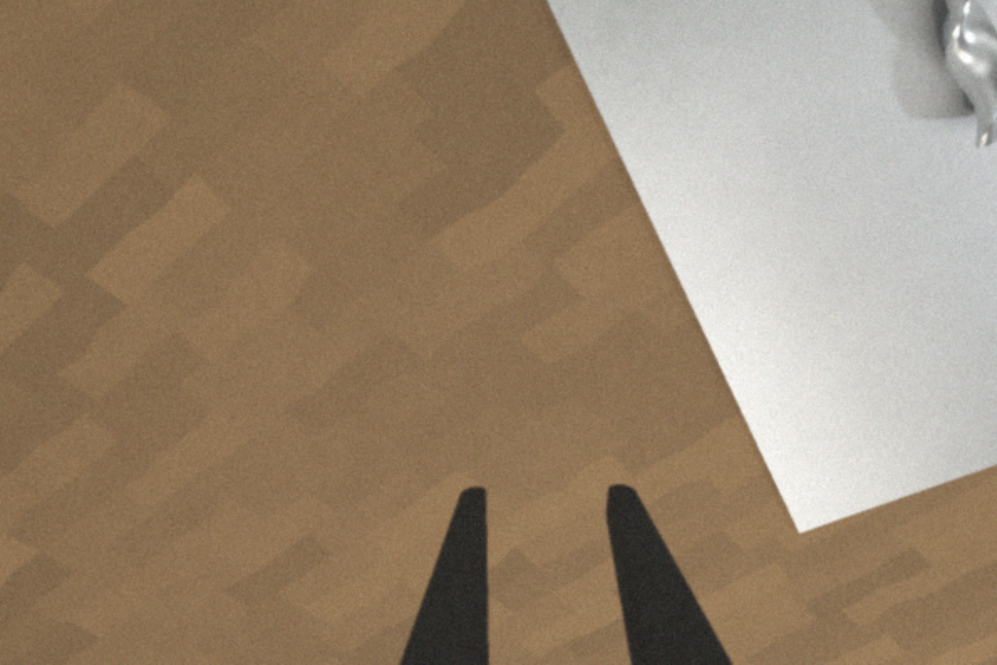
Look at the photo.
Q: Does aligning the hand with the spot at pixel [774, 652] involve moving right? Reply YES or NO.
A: YES
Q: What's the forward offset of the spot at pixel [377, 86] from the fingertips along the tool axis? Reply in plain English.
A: 103 mm from the fingertips.
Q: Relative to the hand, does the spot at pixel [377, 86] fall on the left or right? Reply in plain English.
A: Pretty sure it's left.
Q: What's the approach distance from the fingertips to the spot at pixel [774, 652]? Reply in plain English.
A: Around 104 mm to go.
